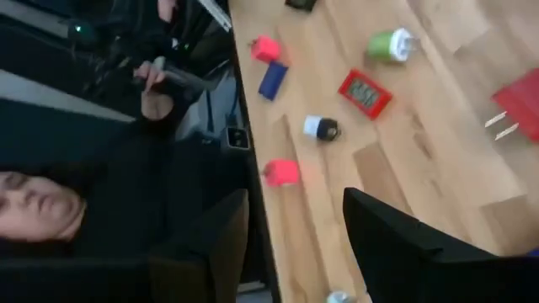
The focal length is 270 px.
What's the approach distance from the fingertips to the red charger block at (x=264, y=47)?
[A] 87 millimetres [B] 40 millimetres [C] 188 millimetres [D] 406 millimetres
D

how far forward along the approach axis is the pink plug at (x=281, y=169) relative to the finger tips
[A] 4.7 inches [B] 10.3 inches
B

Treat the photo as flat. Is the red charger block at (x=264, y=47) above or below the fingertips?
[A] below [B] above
B

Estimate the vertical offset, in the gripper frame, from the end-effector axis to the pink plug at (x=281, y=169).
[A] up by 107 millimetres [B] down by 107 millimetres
B

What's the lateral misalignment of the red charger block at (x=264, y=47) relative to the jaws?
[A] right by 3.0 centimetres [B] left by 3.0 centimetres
B

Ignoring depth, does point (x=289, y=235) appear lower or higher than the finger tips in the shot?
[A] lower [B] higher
A

